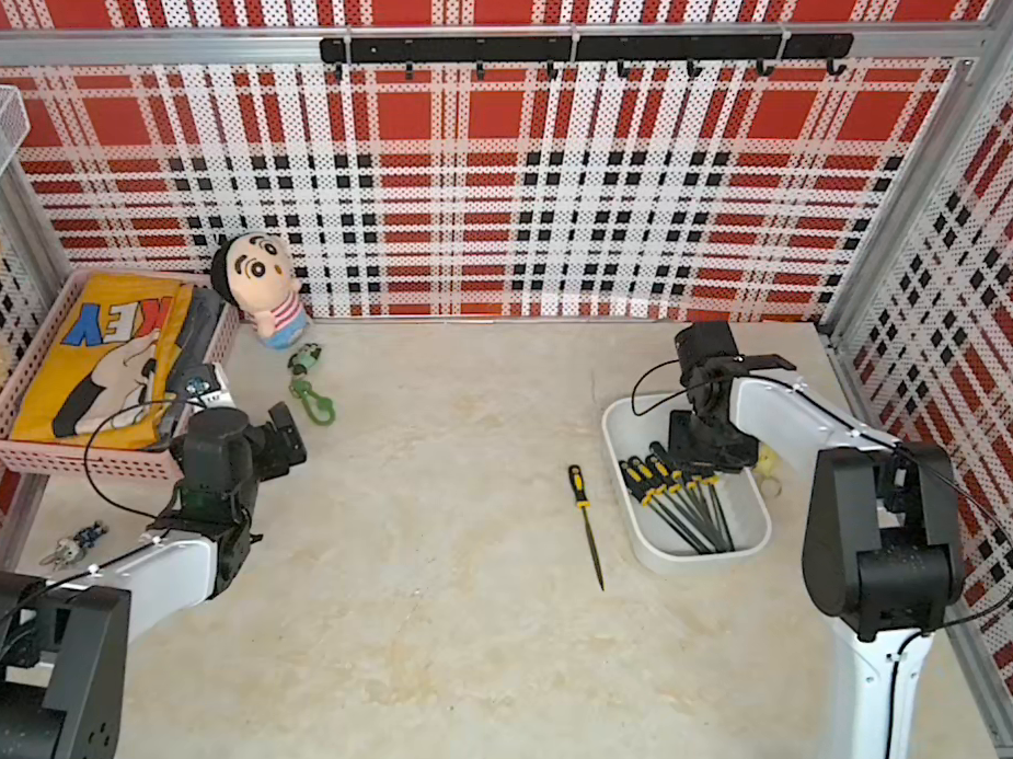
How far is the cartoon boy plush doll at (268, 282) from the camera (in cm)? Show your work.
Actual size ≈ 17.4 cm
Edges: (224, 239), (311, 326)
Size in the image = √((311 − 224)² + (326 − 239)²) = 123 px
Focal length ≈ 800 px
Depth = focal length × actual size / size in the image = 800 × 17.4 / 123 = 113.2 cm
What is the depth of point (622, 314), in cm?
128.4
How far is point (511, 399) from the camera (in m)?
1.159
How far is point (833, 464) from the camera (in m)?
0.587
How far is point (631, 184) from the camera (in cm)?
111.0
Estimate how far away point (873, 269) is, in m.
1.157
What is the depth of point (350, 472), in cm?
106.4
